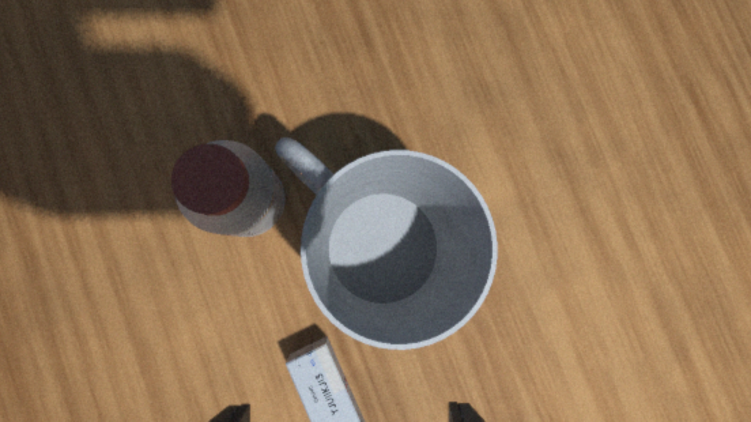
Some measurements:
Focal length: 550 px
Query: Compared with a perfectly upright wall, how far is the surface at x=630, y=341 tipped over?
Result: 90°
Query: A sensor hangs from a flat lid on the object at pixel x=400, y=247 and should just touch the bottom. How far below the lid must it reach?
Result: 9.6 cm
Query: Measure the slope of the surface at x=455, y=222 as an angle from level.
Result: 85°
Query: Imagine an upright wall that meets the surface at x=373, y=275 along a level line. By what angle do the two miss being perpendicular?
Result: 0°
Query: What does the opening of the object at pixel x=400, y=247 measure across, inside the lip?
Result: 7.9 cm
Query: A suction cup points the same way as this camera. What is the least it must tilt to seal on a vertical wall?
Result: 85°
